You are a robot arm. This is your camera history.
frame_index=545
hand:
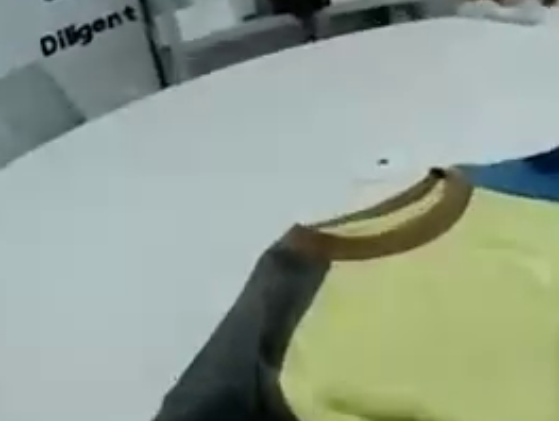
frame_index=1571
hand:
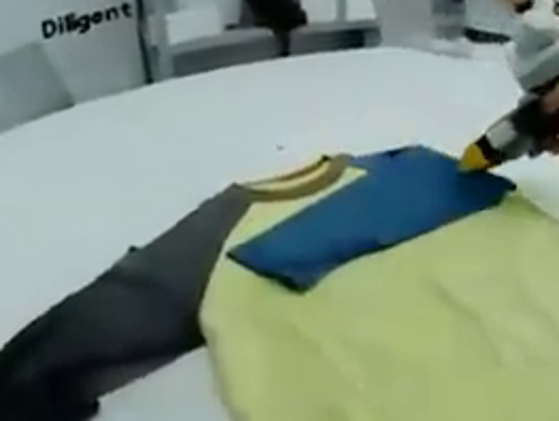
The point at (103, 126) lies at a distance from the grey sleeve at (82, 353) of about 23.2 inches.
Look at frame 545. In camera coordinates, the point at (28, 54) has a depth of 77.7 inches.
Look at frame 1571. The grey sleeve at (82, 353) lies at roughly 11.4 inches from the camera.
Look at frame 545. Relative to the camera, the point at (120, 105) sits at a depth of 90.1 inches.
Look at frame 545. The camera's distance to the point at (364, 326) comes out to 8.7 inches.
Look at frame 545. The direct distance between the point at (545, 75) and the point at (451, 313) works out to 19.4 inches.
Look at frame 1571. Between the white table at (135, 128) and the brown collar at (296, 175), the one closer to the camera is the brown collar.
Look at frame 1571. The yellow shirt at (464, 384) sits 9.5 inches from the camera.
